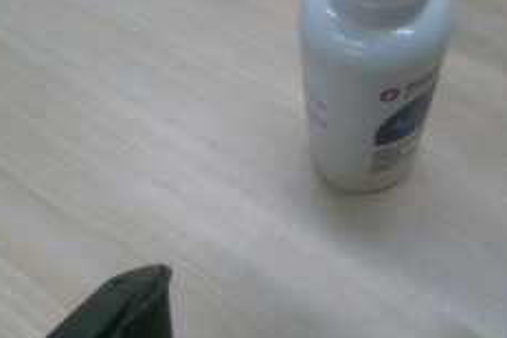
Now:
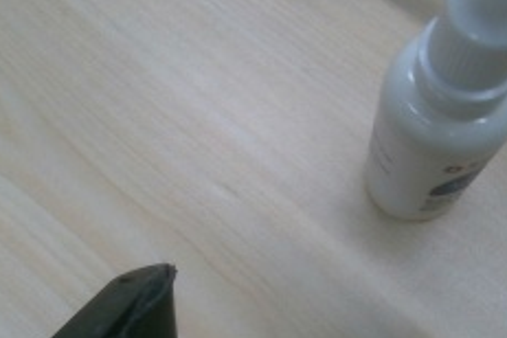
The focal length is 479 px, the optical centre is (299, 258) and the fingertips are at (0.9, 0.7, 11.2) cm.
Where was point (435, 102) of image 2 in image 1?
[354, 11]
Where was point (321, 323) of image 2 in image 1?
[282, 315]
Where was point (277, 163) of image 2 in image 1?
[216, 154]
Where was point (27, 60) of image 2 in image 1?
out of view
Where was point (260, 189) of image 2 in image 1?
[200, 183]
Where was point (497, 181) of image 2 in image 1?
[452, 140]
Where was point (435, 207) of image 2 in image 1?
[387, 165]
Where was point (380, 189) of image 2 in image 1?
[325, 156]
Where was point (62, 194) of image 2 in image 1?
out of view
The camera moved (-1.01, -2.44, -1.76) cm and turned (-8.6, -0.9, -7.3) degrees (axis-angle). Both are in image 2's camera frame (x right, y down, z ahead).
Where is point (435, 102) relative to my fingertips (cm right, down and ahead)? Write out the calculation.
Match in image 1: (354, 11)
Lens distortion: small
With the camera's turn undone = (354, 11) rotated by (8.6, 0.9, 7.3) degrees = (406, -78)
Shift in y = -78 - 102 = -180 px
Pixels from centre = -78 - 258 = -336 px
Depth = (focal length * move down - pixels from centre * move ahead) / shift = (479 * (-2.44) - (-336) * (-1.76)) / (-180) = (-1168.76 - 591.36) / (-180) = -1760.12 / (-180) = 9.8 cm
Right of the camera = (x - centre x) * depth / focal length = (435 - 299) * 9.8 / 479 = 2.8 cm
Down from the camera = (y - centre y) * depth / focal length = (102 - 258) * 9.8 / 479 = -3.2 cm
Offset = (right, down, depth) - fingertips = (2.8, -3.2, 9.8) - (0.9, 0.7, 11.2) = (1.9, -3.9, -1.4) cm
Would the fingertips close on that exact spot? no
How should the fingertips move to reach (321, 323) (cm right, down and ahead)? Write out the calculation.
Match in image 1: (282, 315)
Lens distortion: small
With the camera's turn undone = (282, 315) rotated by (8.6, 0.9, 7.3) degrees = (287, 241)
Shift in y = 241 - 323 = -82 px
Pixels from centre = 241 - 258 = -17 px
Depth = (focal length * move down - pixels from centre * move ahead) / shift = (479 * (-2.44) - (-17) * (-1.76)) / (-82) = (-1168.76 - 29.92) / (-82) = -1198.68 / (-82) = 14.6 cm
Right of the camera = (x - centre x) * depth / focal length = (321 - 299) * 14.6 / 479 = 0.7 cm
Down from the camera = (y - centre y) * depth / focal length = (323 - 258) * 14.6 / 479 = 2.0 cm
Offset = (right, down, depth) - fingertips = (0.7, 2.0, 14.6) - (0.9, 0.7, 11.2) = (-0.2, 1.3, 3.4) cm
Would the fingertips close on that exact spot? no
